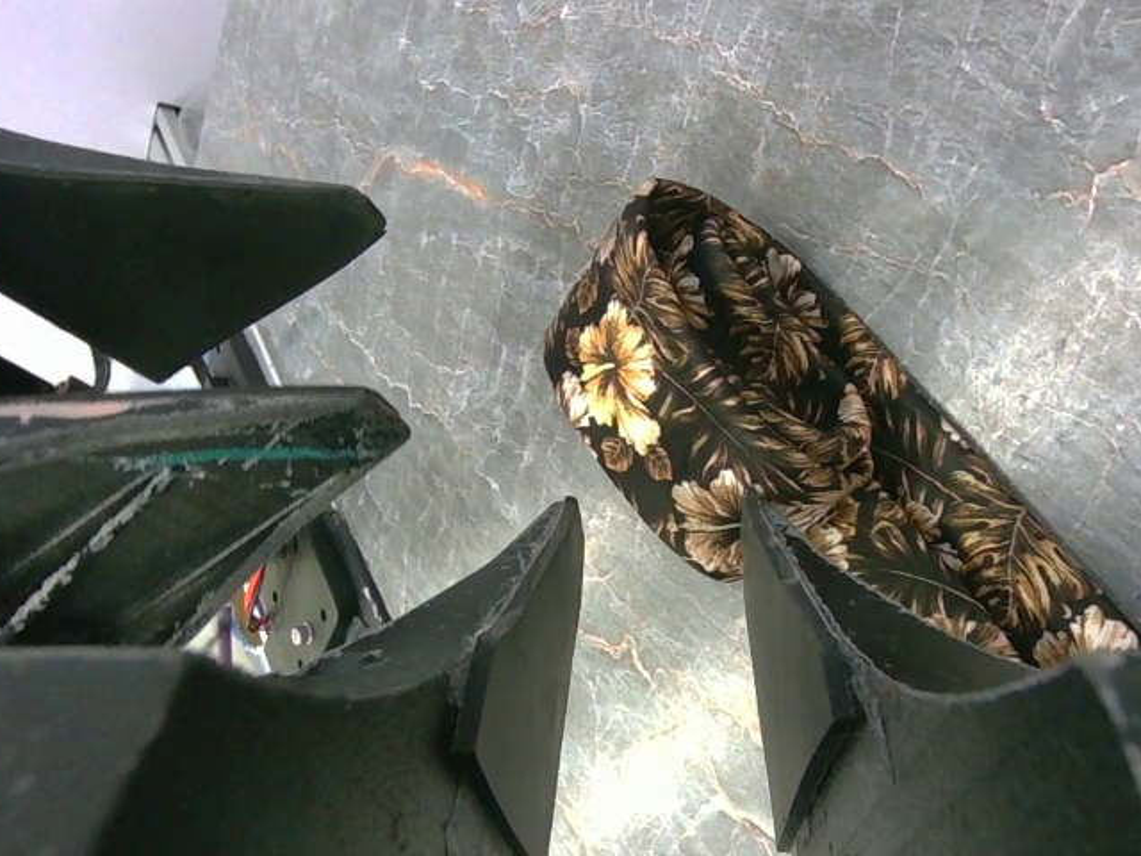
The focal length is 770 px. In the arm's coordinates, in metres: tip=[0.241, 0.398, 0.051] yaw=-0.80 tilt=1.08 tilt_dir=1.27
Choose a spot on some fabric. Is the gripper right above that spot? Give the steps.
Fabric: at (731, 384)
Spot straight below the gripper: (686, 513)
Gap right in the picture ≈ 0.011 m
Gap up in the picture ≈ 0.026 m
Picture right, in the arm's axes = (cos(yaw), sin(yaw)) = (cos(-0.80), sin(-0.80)) = (0.697, -0.717)
Picture up, in the arm's axes = (-sin(yaw), cos(yaw)) = (0.717, 0.697)
Move = gap right × picture right + gap up × picture up = 0.011 × (0.697, -0.717) + 0.026 × (0.717, 0.697) = (0.026, 0.010) m
Goal = tip + move = (0.241, 0.398) + (0.026, 0.010) = (0.267, 0.408) m
Distance to move = √(0.026² + 0.010²) = 0.028 m
Lined up (within 0.02 m)? 0.028 ≥ 0.02, so no
